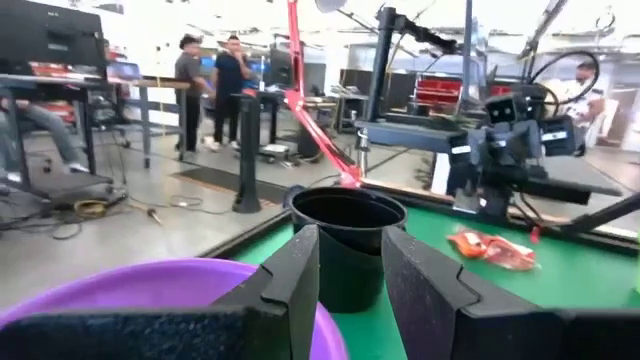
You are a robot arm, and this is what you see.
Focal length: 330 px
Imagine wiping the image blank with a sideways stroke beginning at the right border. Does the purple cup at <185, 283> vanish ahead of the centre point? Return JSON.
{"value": "no"}
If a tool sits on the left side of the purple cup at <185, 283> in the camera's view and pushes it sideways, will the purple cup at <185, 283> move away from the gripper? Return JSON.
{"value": "no"}
